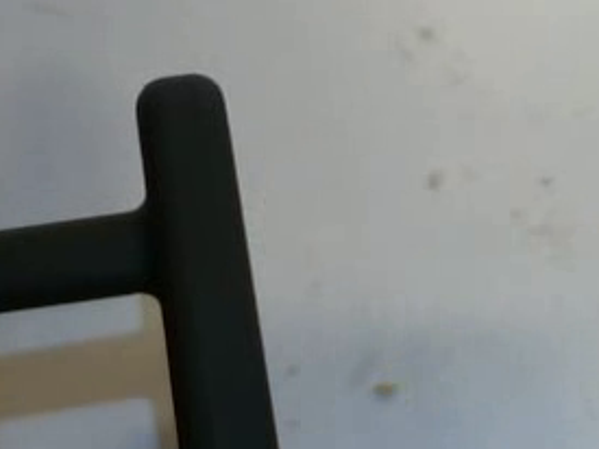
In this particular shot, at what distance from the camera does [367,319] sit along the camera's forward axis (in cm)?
27.5

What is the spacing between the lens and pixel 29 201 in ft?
0.944

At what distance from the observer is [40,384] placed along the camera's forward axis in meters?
0.273

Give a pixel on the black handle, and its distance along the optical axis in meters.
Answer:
[214, 371], 0.185 meters

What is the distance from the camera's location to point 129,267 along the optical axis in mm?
203

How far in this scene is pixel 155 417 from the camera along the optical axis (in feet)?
0.884

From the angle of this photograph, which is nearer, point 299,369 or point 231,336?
point 231,336

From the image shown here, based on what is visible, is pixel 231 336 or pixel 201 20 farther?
pixel 201 20

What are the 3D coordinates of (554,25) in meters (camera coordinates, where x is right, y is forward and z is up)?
(0.056, 0.299, 0.044)

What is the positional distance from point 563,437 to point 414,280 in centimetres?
4.4

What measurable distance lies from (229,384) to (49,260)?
39 mm

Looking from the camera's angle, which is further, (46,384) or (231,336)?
(46,384)

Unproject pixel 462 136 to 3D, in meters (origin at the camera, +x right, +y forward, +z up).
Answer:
(0.035, 0.290, 0.019)

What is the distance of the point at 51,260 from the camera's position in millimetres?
204

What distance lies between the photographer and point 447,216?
283mm

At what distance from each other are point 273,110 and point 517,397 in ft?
0.271

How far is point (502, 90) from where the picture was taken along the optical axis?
0.962ft

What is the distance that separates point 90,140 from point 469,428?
104 mm
